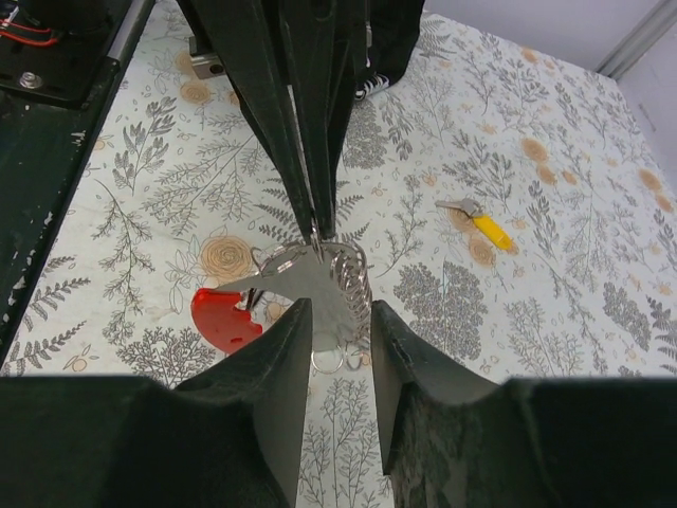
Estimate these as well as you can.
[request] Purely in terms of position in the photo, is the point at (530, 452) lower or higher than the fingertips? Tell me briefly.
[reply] The point at (530, 452) is lower in the photo.
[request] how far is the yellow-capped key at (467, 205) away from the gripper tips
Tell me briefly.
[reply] The distance separating the yellow-capped key at (467, 205) from the fingertips is 12.1 in.
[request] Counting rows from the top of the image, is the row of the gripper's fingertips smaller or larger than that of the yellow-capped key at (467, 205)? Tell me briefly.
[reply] The row number is larger for the gripper's fingertips.
